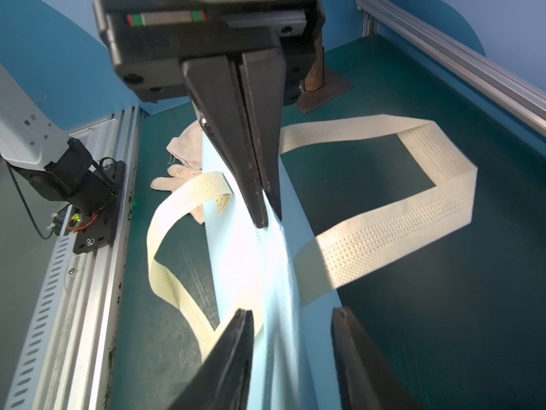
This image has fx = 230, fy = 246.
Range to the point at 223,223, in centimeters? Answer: It's 18.7 cm away.
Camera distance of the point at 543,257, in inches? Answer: 11.1 in from the camera.
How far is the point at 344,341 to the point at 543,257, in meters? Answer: Close to 0.390 m.
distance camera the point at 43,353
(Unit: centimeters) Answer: About 37.3 cm.
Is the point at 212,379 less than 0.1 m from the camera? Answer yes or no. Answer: yes
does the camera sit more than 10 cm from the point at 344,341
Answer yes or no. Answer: no
